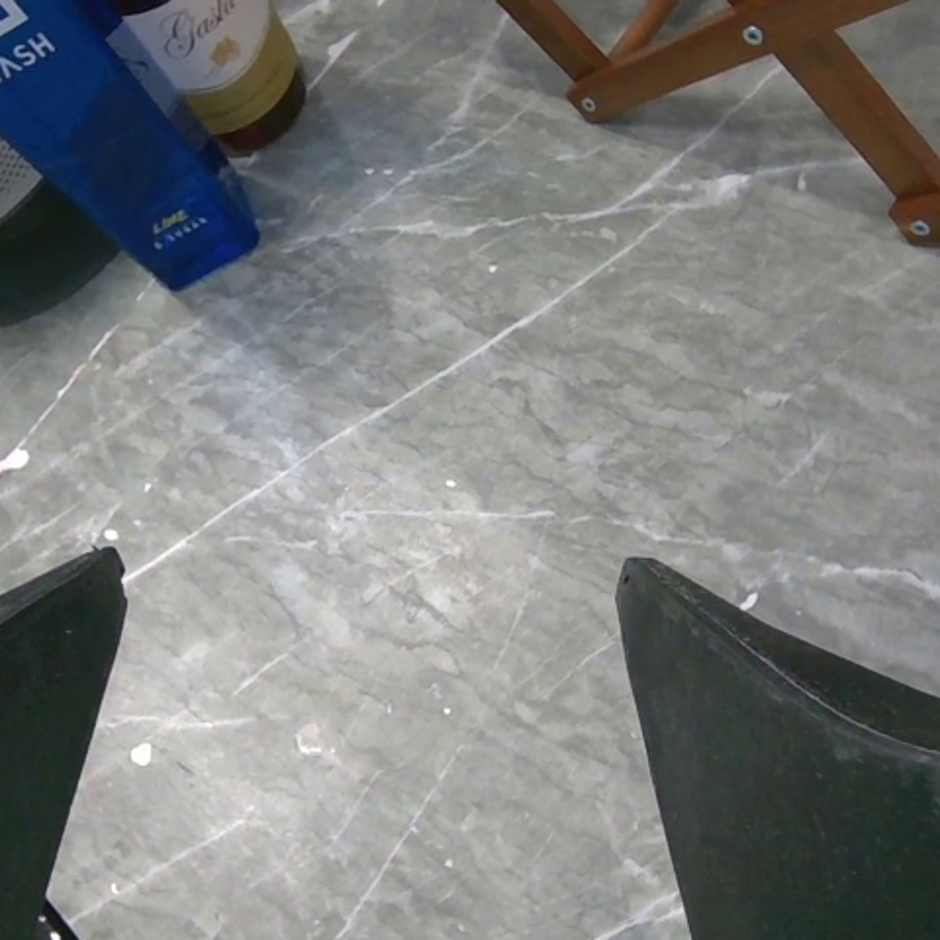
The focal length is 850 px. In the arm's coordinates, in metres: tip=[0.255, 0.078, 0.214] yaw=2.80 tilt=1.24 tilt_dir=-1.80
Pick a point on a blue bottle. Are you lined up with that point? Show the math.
Blue bottle: pixel (63, 93)
Where the gripper would land if lowered vertically: (543, 687)
Error right in the image ~ -0.157 m
Error up in the image ~ 0.219 m
Image right, in the arm's axes = (cos(yaw), sin(yaw)) = (cos(2.80), sin(2.80)) = (-0.942, 0.335)
Image up, in the arm's axes = (-sin(yaw), cos(yaw)) = (-0.335, -0.942)
Move = error right * image right + error up * image up = -0.157 * (-0.942, 0.335) + 0.219 * (-0.335, -0.942) = (0.075, -0.259) m
Goal = tip + move = (0.255, 0.078) + (0.075, -0.259) = (0.330, -0.181) m
Distance to move = sqrt(0.075**2 + (-0.259)**2) = 0.270 m
Lined up (within 0.02 m)? 0.270 >= 0.02, so no
